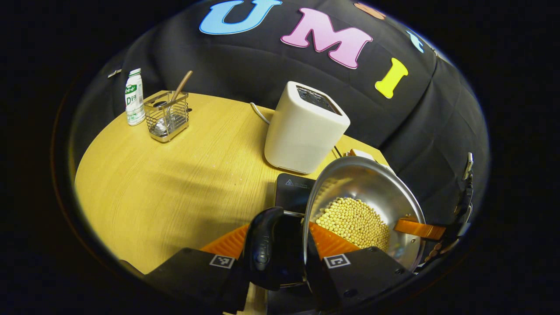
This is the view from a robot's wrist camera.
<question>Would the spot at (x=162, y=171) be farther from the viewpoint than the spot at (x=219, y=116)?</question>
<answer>no</answer>
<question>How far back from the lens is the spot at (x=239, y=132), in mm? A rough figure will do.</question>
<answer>362 mm</answer>
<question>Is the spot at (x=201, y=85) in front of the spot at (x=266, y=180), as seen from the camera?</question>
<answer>no</answer>
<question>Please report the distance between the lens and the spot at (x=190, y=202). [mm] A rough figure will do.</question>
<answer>182 mm</answer>
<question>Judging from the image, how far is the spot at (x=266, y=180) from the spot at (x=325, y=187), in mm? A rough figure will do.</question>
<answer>125 mm</answer>
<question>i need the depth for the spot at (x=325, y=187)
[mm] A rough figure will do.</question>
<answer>185 mm</answer>
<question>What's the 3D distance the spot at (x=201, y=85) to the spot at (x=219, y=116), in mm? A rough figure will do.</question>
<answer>303 mm</answer>
